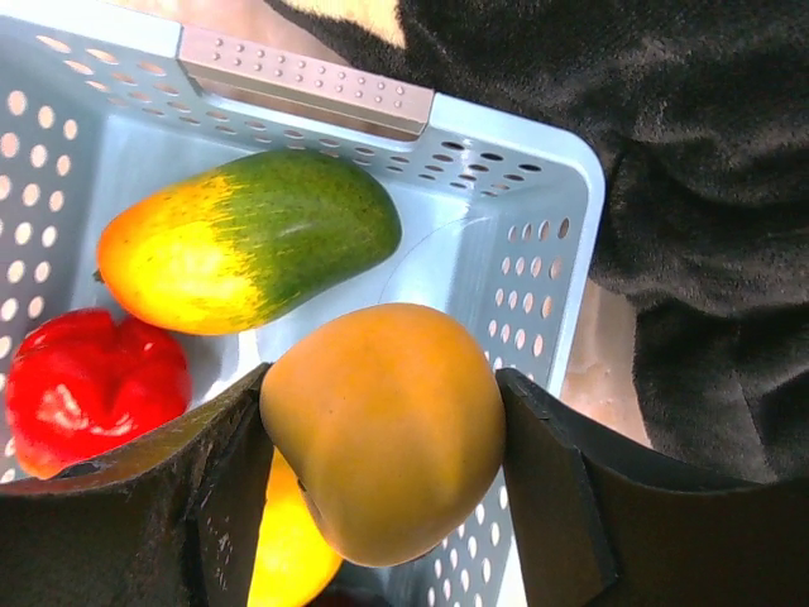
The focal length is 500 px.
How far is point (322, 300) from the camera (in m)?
0.239
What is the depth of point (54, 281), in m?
0.210
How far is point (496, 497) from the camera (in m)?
0.183
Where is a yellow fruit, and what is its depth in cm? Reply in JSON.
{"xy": [383, 414], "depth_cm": 10.3}
